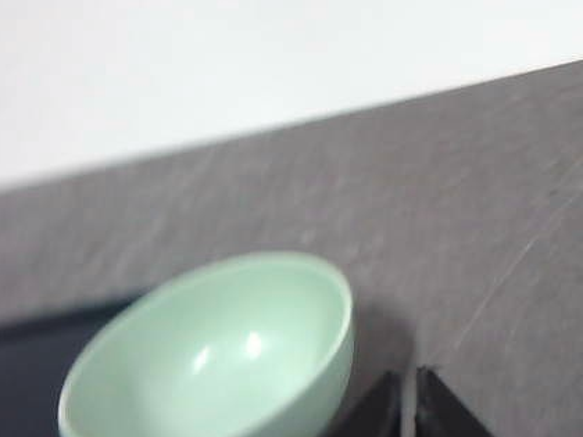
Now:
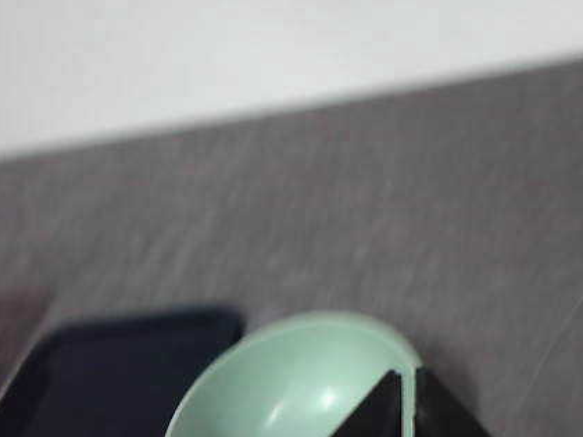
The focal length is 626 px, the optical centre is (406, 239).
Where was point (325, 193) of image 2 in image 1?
[275, 195]
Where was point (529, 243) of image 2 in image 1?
[473, 214]
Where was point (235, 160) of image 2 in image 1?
[190, 178]
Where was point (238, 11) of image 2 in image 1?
[195, 40]
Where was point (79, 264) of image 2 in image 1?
[21, 273]
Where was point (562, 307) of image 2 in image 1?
[504, 260]
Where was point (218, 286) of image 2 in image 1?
[159, 278]
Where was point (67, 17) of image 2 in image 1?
[30, 52]
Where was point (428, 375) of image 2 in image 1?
on the gripper
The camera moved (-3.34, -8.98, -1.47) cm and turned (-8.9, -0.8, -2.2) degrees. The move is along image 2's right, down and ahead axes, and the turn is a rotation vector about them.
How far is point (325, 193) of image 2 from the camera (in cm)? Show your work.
In image 1: (275, 195)
Lens distortion: small
With the camera's turn undone = (275, 195) rotated by (8.9, 0.8, 2.2) degrees = (285, 91)
Parallax in y = 91 - 193 = -102 px
Pixels from centre = 91 - 239 = -148 px
Depth = (focal length × move down - pixels from centre × move ahead) / parallax = (626 × (-8.98) - (-148) × (-1.47)) / (-102) = (-5621.48 - 217.56) / (-102) = -5839.04 / (-102) = 57.2 cm
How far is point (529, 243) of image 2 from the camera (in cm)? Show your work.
In image 1: (473, 214)
Lens distortion: small
With the camera's turn undone = (473, 214) rotated by (8.9, 0.8, 2.2) degrees = (486, 118)
Parallax in y = 118 - 243 = -125 px
Pixels from centre = 118 - 239 = -121 px
Depth = (focal length × move down - pixels from centre × move ahead) / parallax = (626 × (-8.98) - (-121) × (-1.47)) / (-125) = (-5621.48 - 177.87) / (-125) = -5799.35 / (-125) = 46.4 cm
